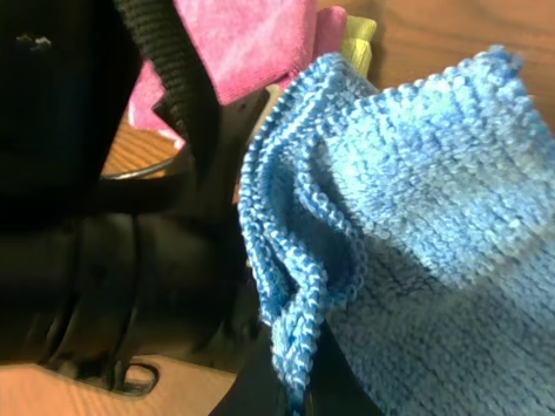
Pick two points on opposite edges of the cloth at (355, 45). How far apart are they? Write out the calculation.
Physical span ~ 2.2 cm
Opposite edges: (343, 43), (371, 48)
Span in the image = sqrt((371 - 343)**2 + (48 - 43)**2) = 28 px
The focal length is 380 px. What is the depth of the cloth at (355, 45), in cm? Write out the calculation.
Depth = focal length * physical span / span in the image = 380 * 2.2 / 28 = 29.9 cm
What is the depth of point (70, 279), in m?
0.104
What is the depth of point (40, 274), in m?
0.099
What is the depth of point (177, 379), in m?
0.265
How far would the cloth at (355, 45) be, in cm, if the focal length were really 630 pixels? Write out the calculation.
Depth = focal length * physical span / span in the image = 630 * 2.2 / 28 = 49.5 cm
